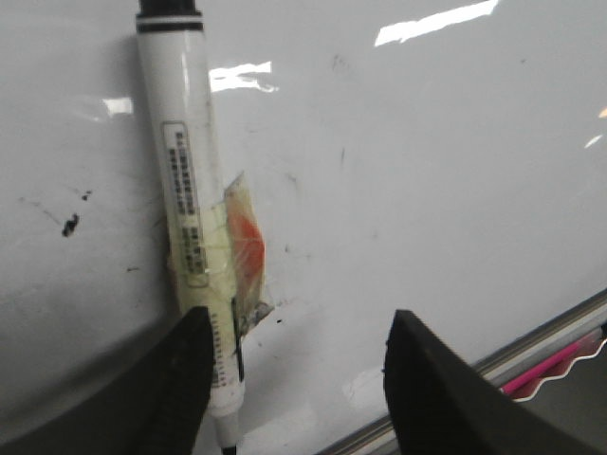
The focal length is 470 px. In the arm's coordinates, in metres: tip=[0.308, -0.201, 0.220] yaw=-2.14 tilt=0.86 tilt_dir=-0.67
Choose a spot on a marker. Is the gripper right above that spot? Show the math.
Marker: at (169, 24)
Spot straight below the gripper: (278, 375)
Error right in the image ~ -0.036 m
Error up in the image ~ 0.052 m
Image right, in the arm's axes = (cos(yaw), sin(yaw)) = (cos(-2.14), sin(-2.14)) = (-0.539, -0.842)
Image up, in the arm's axes = (-sin(yaw), cos(yaw)) = (0.842, -0.539)
Move = error right * image right + error up * image up = -0.036 * (-0.539, -0.842) + 0.052 * (0.842, -0.539) = (0.063, 0.002) m
Goal = tip + move = (0.308, -0.201) + (0.063, 0.002) = (0.371, -0.199) m
Distance to move = sqrt(0.063**2 + 0.002**2) = 0.063 m
Lined up (within 0.02 m)? 0.063 >= 0.02, so no
